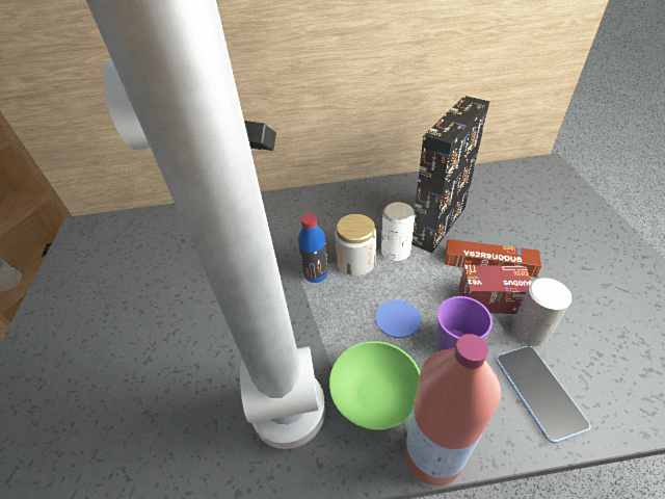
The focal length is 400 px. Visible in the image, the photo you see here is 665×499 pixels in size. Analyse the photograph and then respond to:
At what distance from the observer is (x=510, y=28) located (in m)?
0.939

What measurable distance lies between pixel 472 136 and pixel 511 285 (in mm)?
305

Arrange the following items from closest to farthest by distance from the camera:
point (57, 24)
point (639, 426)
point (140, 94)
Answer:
point (140, 94) < point (639, 426) < point (57, 24)

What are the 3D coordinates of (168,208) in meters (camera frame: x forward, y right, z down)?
(1.082, -0.444, -0.111)

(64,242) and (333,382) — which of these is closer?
(333,382)

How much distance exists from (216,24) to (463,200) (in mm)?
817

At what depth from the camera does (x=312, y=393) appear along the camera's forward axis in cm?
56.0

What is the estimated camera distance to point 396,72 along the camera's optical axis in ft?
3.195

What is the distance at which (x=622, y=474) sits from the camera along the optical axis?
1236 mm

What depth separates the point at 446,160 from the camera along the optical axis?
736 mm

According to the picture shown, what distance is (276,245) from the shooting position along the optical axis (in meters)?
0.956

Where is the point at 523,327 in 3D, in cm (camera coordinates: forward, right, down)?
(71.3, 34.1, 14.0)

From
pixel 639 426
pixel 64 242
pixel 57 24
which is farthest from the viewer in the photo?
pixel 64 242

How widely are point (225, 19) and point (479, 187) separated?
2.402ft

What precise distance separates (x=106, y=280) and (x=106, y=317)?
0.112 metres

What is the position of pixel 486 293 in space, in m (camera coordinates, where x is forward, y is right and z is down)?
(0.745, 0.288, 0.082)

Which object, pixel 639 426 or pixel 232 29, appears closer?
pixel 639 426

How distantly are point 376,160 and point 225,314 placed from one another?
825 mm

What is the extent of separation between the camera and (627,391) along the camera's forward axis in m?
0.664

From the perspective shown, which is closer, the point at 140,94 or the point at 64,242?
the point at 140,94

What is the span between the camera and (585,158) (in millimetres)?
2414

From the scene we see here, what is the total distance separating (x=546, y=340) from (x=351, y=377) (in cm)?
35.6

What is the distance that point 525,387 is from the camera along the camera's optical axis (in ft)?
2.201
